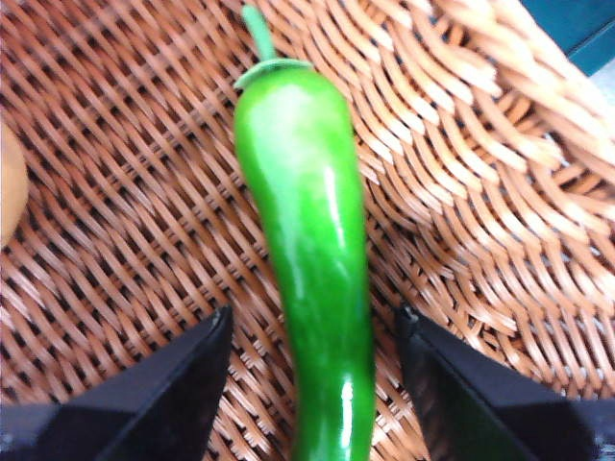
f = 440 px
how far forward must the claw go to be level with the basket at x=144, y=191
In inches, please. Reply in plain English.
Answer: Ignoring sideways offset, the basket is ahead of the fingertips along the tool axis by 1.2 inches.
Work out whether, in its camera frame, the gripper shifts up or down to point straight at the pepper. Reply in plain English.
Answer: In image space, the end effector points at the pepper after moving up.
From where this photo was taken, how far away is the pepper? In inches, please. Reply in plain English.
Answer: The photo places the pepper at a depth of 4.6 inches.
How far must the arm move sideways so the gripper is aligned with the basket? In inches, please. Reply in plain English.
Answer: The arm's lateral step to align the jaws with the basket is 2.2 inches to the left.
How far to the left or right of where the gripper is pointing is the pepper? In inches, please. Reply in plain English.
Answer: Seen from the wrist camera, the pepper is offset from the fingertips by 0.1 inches to the left.
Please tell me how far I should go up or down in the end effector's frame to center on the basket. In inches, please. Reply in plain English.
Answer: The TCP, moving up or down in the tool frame to center on the basket, needs to go 1.3 inches up.
